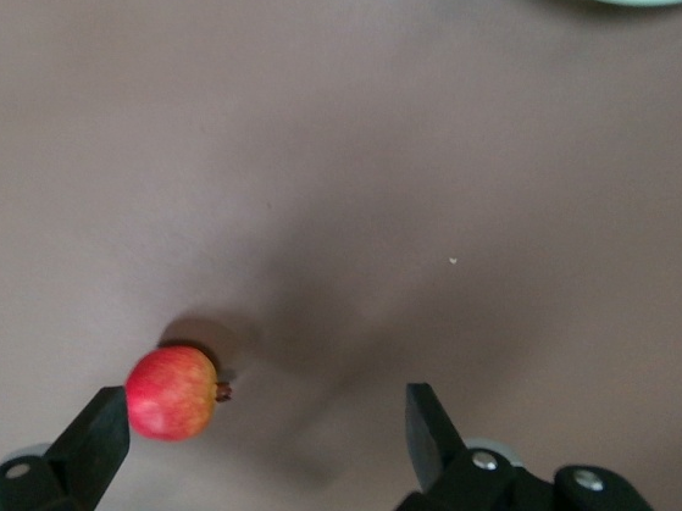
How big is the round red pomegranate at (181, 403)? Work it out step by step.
True size ≈ 7.4 cm
Opposite edges: (139, 361), (204, 427)
Size in pixels = √((204 - 139)² + (427 - 361)²) = 93 px
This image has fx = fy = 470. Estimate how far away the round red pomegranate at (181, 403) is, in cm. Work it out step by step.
Depth = focal length × true size / size in pixels = 470 × 7.4 / 93 = 37.4 cm
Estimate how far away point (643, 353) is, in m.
0.38
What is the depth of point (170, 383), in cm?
36.5
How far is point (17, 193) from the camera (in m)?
0.38
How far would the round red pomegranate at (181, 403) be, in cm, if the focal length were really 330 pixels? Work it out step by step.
Depth = focal length × true size / size in pixels = 330 × 7.4 / 93 = 26.3 cm
